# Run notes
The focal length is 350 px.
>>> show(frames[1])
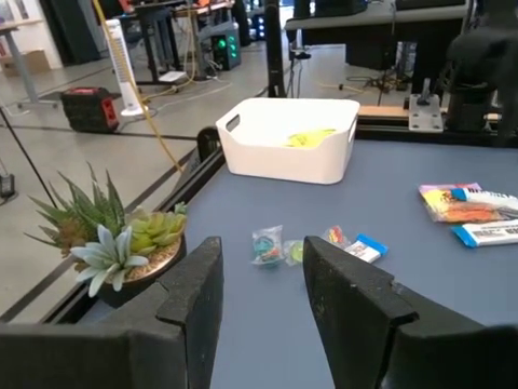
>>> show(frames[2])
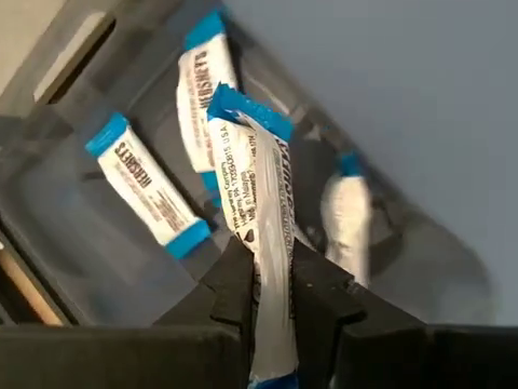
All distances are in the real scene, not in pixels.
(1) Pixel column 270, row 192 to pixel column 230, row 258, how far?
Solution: 21 millimeters
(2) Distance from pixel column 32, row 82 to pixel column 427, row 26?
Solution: 192 millimeters
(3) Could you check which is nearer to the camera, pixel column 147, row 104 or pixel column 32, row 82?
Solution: pixel column 32, row 82
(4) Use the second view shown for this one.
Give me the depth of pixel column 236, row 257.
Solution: 87 millimeters
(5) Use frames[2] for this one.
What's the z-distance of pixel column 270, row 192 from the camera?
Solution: 95 millimeters
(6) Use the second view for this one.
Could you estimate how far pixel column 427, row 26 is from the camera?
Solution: 181 millimeters
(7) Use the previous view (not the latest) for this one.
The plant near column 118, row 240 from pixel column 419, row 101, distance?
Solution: 613 millimeters
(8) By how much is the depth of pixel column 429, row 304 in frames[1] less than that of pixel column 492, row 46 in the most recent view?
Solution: 110 millimeters
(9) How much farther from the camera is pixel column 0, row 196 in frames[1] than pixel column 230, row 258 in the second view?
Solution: 2260 millimeters
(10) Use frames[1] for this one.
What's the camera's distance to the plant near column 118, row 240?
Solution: 275 millimeters
